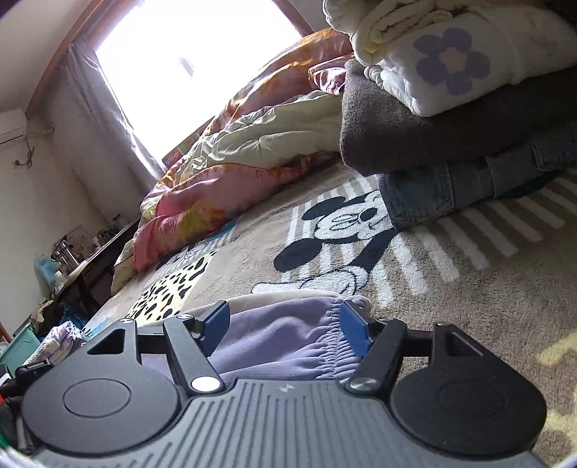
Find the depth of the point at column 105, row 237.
~68.4 inches
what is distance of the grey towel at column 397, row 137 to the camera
~7.2 inches
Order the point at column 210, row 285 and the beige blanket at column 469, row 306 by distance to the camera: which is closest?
The beige blanket at column 469, row 306
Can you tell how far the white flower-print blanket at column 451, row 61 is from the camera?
~4.7 inches
